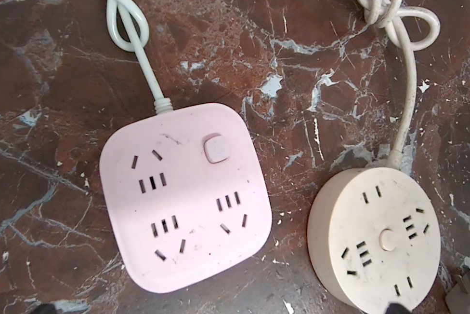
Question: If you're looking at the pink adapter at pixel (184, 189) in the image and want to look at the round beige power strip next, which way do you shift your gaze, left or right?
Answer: right

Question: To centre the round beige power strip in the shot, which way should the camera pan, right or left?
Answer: right

